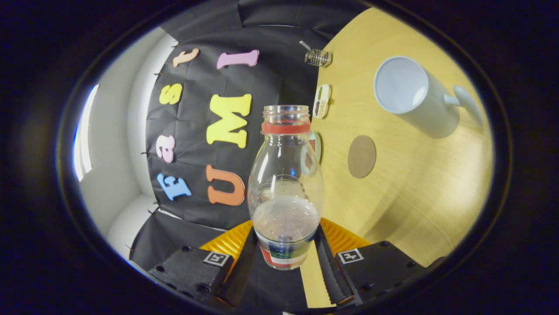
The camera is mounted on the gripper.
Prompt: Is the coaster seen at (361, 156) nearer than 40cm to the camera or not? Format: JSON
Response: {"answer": true}

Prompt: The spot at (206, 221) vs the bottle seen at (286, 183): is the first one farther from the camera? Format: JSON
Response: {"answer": true}

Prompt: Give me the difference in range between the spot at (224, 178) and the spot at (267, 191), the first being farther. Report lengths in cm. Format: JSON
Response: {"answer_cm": 85.5}

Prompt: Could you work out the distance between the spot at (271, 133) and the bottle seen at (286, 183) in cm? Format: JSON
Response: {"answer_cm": 3.7}

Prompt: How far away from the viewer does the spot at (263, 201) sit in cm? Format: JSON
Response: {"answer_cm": 9.2}

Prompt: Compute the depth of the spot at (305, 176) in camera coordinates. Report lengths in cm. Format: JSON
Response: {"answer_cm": 9.0}

